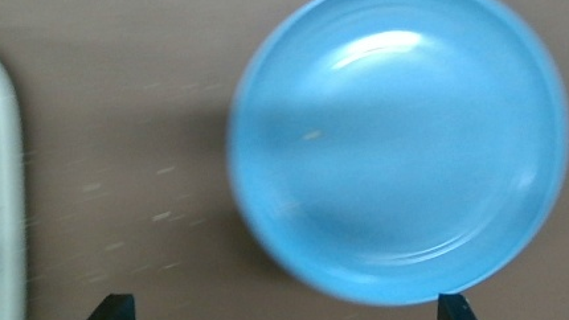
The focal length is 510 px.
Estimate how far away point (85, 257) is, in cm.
33.0
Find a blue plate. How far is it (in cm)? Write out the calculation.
Location: (400, 128)
Edges: (229, 140), (568, 140)
Size in pixels = 568 - 229 = 339 px
Actual size ≈ 20.2 cm
Distance = focal length * actual size / size in pixels = 510 * 20.2 / 339 = 30.4 cm
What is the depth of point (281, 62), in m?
0.30
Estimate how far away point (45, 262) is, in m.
0.33
